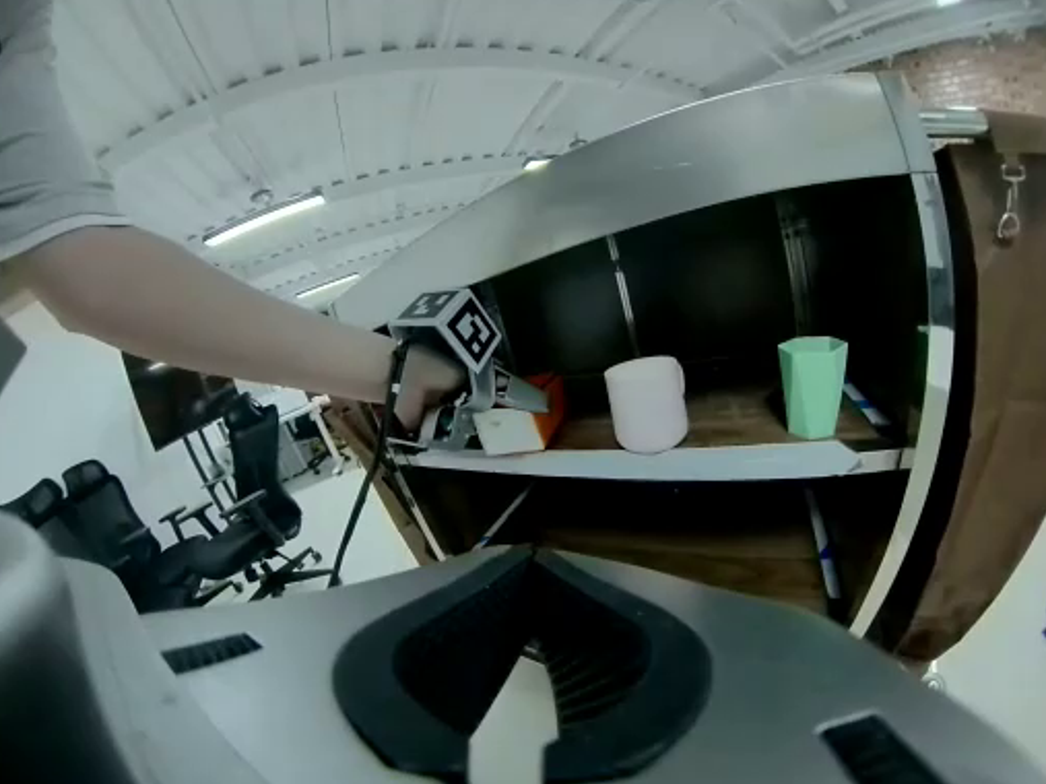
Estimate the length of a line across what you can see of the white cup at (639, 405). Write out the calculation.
Actual span ≈ 7.9 cm
Endpoints: (612, 409), (684, 401)
Span in pixels = √((684 − 612)² + (409 − 401)²) = 72 px
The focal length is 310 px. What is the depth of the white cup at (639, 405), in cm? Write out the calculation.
Distance = focal length × actual span / span in pixels = 310 × 7.9 / 72 = 34.0 cm
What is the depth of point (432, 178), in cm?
292.0
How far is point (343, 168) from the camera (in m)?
2.288
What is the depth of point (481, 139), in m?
2.662
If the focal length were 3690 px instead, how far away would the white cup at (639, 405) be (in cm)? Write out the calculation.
Distance = focal length × actual span / span in pixels = 3690 × 7.9 / 72 = 404.9 cm
